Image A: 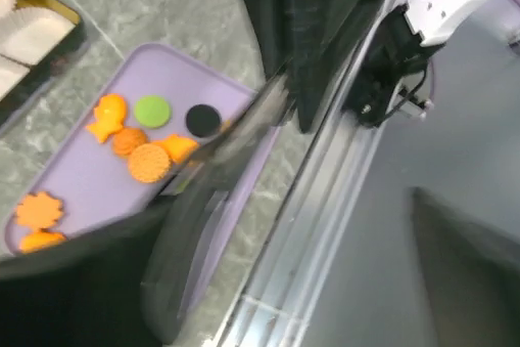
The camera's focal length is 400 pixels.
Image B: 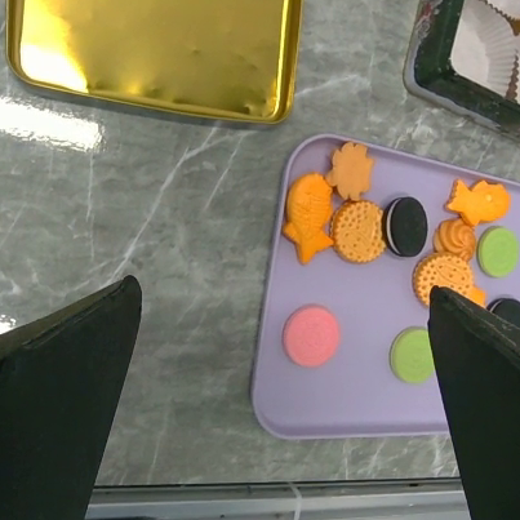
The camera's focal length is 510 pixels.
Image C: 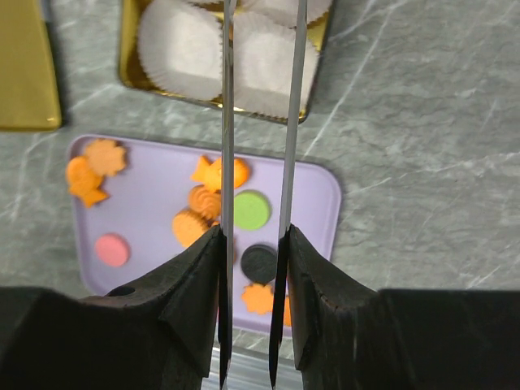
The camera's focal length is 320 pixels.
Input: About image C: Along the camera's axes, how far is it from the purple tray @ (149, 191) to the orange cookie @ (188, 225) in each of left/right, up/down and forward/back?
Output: 5.0 cm to the right, 3.8 cm down, 1.5 cm back
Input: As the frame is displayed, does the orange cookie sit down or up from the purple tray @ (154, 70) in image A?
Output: down
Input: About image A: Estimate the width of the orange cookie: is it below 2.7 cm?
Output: no
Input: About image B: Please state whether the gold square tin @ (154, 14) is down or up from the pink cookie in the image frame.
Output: up
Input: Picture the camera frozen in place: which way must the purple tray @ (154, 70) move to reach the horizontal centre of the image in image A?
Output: right
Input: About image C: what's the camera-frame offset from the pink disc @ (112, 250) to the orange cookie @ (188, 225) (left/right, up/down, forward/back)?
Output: 10.7 cm to the right, 3.5 cm up, 4.5 cm back
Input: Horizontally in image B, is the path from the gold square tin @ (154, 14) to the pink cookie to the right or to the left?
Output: right
